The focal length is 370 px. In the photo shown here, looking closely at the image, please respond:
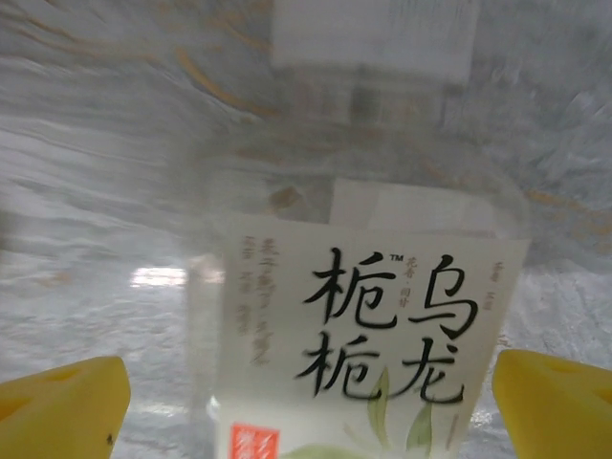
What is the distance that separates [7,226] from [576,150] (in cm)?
17.9

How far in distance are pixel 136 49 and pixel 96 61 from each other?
0.013 metres

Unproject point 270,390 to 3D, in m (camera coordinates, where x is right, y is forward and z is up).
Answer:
(-0.008, 0.077, -0.033)

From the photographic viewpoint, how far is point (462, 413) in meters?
0.081

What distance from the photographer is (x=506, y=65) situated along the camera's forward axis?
99 millimetres

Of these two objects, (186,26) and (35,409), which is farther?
(186,26)

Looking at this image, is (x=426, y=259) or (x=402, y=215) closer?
(x=426, y=259)

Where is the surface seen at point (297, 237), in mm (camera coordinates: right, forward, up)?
(-2, 66, -1)

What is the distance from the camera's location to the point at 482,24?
0.315 ft

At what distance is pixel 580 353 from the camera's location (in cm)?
12.8

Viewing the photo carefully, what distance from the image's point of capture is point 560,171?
10.7 centimetres

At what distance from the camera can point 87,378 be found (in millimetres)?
78

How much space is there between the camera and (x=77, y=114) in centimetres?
10.9

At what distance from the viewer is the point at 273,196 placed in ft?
0.376

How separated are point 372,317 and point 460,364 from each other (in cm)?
2.2

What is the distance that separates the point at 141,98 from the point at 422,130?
0.081 metres

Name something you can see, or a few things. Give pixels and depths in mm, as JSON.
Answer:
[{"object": "label", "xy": [373, 316], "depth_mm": 70}, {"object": "white cap", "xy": [373, 38], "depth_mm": 99}]

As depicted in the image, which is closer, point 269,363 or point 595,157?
point 269,363
